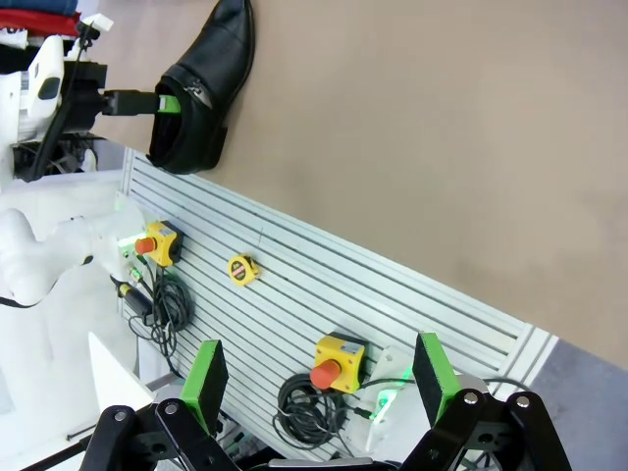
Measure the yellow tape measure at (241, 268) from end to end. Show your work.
Actual size: about 5.7 cm
Edges: (235, 256), (249, 282)
Apparent size = sqrt((249 - 235)^2 + (282 - 256)^2) = 30 px
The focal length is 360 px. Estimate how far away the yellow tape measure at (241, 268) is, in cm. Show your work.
Depth = focal length * actual size / apparent size = 360 * 5.7 / 30 = 68.4 cm
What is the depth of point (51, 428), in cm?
170.6
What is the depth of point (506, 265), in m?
0.324
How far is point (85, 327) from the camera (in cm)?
188.1
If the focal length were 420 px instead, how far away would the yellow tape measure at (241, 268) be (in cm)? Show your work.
Depth = focal length * actual size / apparent size = 420 * 5.7 / 30 = 79.8 cm
